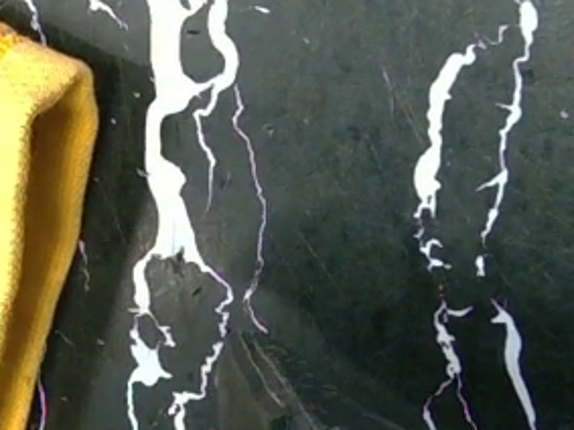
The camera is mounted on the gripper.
### is the point at (311, 72) further away than 30 centimetres from cam
no

### is the point at (548, 426) further away than 20 centimetres from cam
no

### is the point at (445, 414) further away than 11 centimetres from cam
yes

